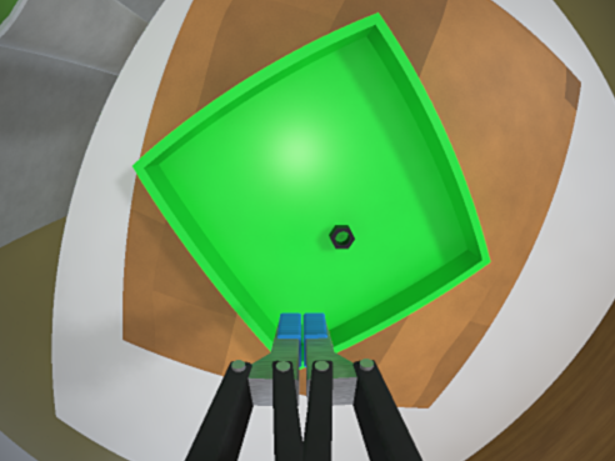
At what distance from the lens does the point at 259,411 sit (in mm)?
220

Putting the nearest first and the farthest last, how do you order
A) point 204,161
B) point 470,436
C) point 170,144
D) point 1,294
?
point 170,144 < point 204,161 < point 470,436 < point 1,294

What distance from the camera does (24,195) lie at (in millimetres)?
405

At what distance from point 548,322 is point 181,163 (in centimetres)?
35.5

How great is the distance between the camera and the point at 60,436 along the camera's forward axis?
122.5 centimetres

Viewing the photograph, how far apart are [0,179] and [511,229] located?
0.753 m

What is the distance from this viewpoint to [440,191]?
163mm

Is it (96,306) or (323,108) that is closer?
(323,108)

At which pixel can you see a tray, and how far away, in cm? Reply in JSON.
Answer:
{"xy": [316, 179], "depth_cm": 15.7}

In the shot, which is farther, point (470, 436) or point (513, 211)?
point (470, 436)

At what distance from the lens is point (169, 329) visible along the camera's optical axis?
0.187 m

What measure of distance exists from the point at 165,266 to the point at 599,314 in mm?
489

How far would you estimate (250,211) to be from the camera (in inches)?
6.32

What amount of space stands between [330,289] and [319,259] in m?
0.022

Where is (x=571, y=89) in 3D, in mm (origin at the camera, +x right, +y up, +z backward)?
(218, 116, -144)

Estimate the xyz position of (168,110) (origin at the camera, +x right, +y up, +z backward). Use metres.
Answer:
(-0.080, 0.070, -0.143)

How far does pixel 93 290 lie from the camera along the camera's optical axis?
0.176 metres

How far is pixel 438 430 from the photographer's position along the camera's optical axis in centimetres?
25.2

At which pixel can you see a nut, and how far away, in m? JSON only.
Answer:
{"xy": [346, 241], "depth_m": 0.165}
